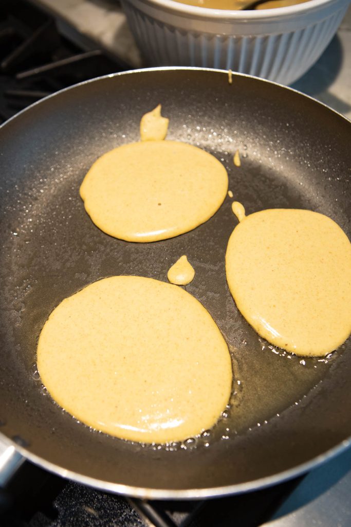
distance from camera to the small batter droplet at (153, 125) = 474 mm
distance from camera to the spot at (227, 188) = 447 mm
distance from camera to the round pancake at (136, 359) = 377 mm
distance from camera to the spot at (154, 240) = 427 mm
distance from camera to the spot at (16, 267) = 416 mm
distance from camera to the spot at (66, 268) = 414 mm
